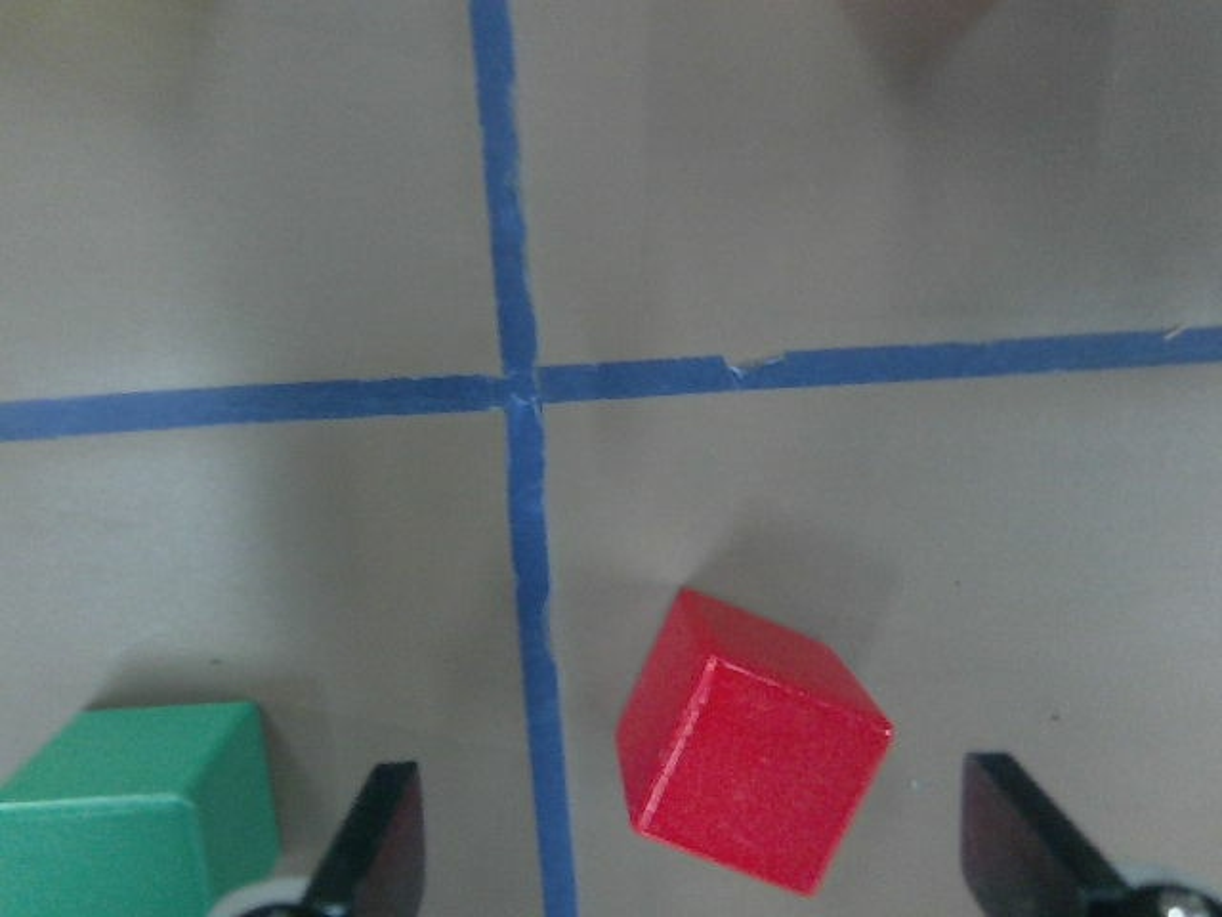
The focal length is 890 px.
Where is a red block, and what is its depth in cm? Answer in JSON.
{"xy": [753, 740], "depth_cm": 20.9}
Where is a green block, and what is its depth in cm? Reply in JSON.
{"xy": [142, 816], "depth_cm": 19.7}
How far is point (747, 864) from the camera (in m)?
0.216
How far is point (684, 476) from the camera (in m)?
0.243
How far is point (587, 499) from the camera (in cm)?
24.2
